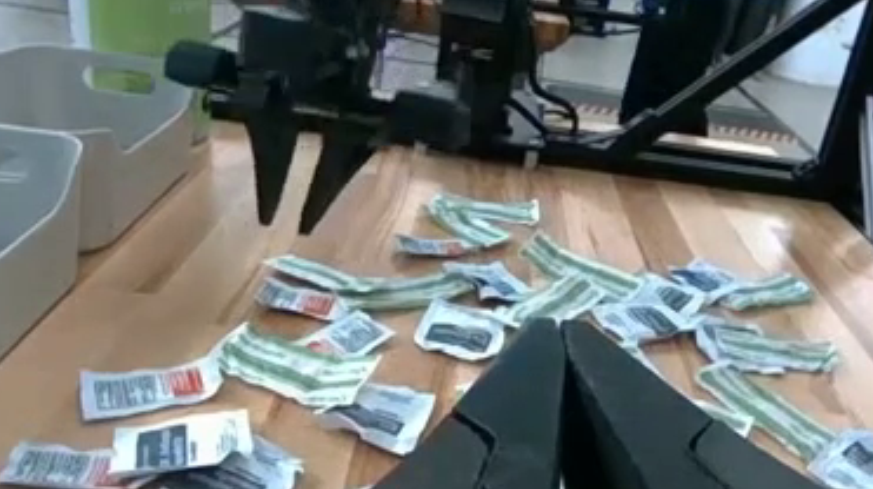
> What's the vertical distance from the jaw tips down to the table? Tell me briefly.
The tool tip's height over the table is 0.182m.
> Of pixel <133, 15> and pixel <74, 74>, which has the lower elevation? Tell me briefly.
Of pixel <133, 15> and pixel <74, 74>, pixel <74, 74> is lower.
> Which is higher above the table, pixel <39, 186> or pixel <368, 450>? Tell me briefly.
The one that's higher is pixel <39, 186>.
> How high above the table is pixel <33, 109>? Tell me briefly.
Measured up from the table, pixel <33, 109> is at 0.029m.
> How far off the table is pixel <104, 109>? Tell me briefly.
Relative to the table, the height of pixel <104, 109> is 0.031m.
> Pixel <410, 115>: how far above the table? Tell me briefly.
Pixel <410, 115> is 0.110m above the table.
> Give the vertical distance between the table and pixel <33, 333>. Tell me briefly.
Measured up from the table, pixel <33, 333> is at 0.000m.
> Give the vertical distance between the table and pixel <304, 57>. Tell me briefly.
Measured up from the table, pixel <304, 57> is at 0.141m.
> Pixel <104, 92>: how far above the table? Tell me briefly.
Relative to the table, the height of pixel <104, 92> is 0.045m.
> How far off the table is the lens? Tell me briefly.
The camera is 0.244m above the table.
